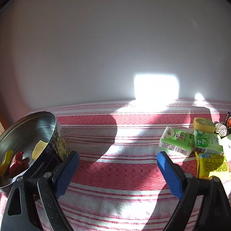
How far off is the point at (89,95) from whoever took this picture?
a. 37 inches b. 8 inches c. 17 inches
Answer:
c.
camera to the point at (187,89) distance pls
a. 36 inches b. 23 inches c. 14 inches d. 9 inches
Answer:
c.
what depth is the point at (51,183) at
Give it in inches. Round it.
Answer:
2 inches
